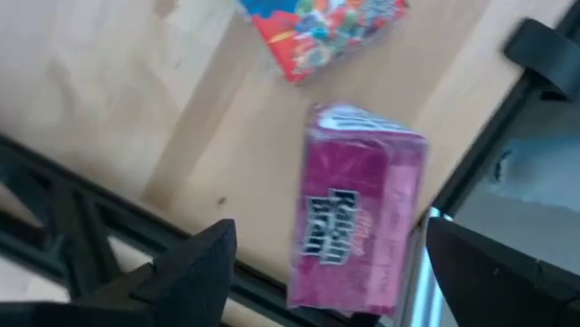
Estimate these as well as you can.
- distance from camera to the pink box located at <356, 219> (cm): 11.8
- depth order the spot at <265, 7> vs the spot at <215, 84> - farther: spot at <215, 84>
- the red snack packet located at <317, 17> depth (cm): 17.9
